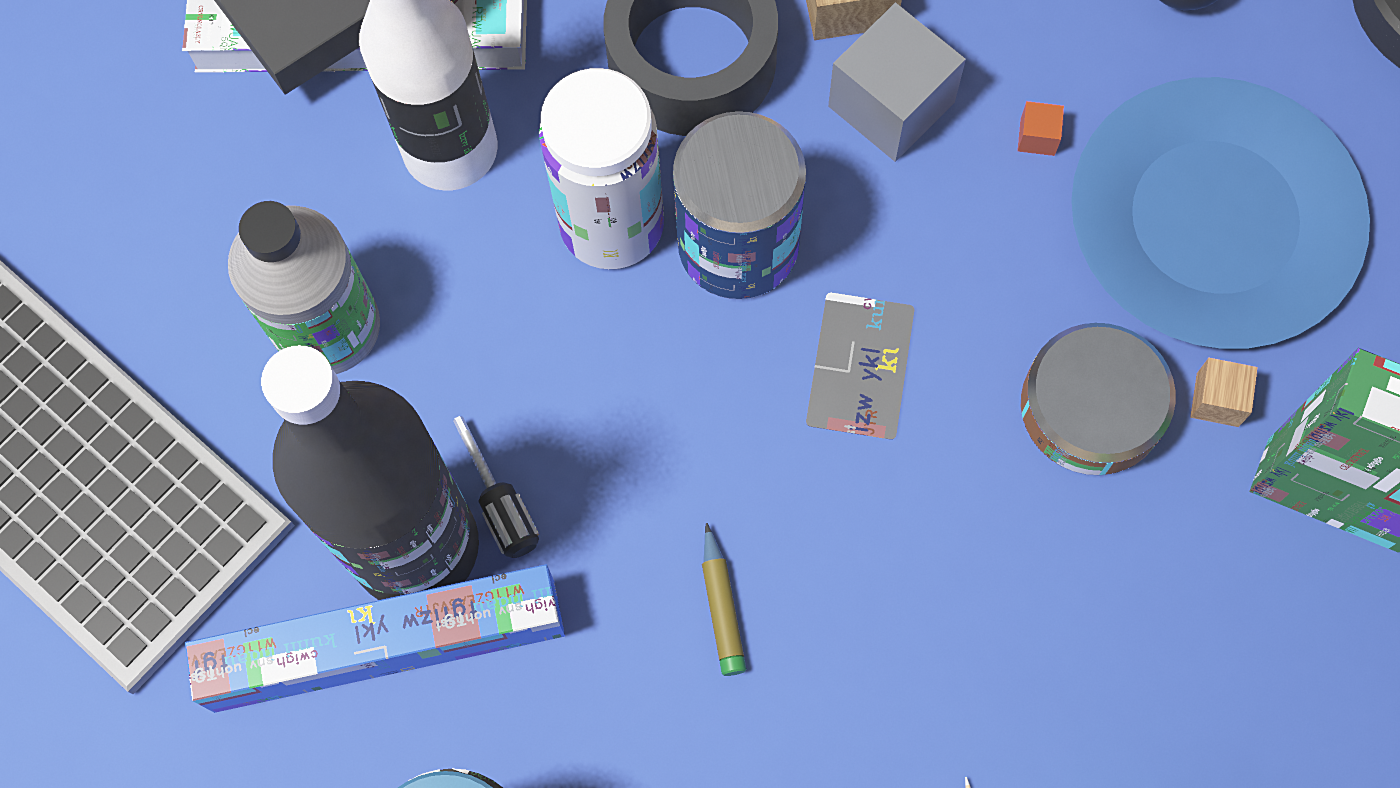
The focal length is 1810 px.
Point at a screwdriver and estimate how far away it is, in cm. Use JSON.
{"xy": [501, 505], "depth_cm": 103.7}
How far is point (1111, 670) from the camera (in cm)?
102.5
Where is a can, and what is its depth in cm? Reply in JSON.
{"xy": [1097, 398], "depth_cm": 103.9}
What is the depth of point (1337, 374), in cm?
93.8
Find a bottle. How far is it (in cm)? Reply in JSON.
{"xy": [367, 478], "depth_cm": 84.3}
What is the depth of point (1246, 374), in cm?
104.9
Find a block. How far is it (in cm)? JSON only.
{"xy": [895, 81], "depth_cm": 108.0}
